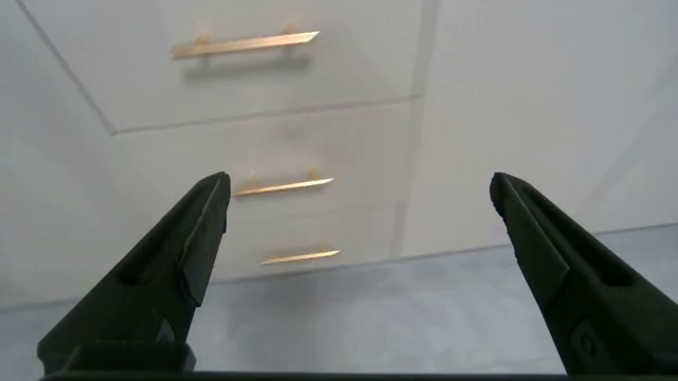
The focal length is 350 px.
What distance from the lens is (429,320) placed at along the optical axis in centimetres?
80.4

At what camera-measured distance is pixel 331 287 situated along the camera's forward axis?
34.22 inches

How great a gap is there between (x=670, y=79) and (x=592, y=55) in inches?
6.23

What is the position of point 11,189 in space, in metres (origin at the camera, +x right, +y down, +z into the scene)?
(-0.473, -0.003, 0.493)

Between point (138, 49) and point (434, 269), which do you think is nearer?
point (138, 49)

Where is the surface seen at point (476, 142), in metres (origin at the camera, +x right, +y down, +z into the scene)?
(0.211, -0.076, 0.523)

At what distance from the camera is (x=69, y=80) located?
0.377 meters

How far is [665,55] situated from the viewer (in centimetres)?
44.6

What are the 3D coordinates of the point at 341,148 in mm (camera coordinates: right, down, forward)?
(6, -63, 499)

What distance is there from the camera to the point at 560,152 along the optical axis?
0.572 meters

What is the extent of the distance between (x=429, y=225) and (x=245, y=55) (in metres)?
0.478

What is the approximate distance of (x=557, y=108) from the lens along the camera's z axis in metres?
0.493

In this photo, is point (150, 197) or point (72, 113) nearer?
point (72, 113)

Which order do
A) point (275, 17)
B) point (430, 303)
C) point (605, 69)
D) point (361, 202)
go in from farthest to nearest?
point (430, 303), point (361, 202), point (605, 69), point (275, 17)

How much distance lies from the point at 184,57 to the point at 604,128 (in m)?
0.613

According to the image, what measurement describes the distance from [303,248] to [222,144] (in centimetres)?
30.2

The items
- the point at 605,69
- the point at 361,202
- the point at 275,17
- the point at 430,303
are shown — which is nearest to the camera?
the point at 275,17

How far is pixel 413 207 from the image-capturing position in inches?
25.02

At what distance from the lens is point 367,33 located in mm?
373

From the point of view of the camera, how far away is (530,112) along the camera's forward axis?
49.2cm

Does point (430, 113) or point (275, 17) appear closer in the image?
point (275, 17)

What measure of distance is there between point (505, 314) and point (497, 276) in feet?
0.310

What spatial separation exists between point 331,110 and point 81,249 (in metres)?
0.537
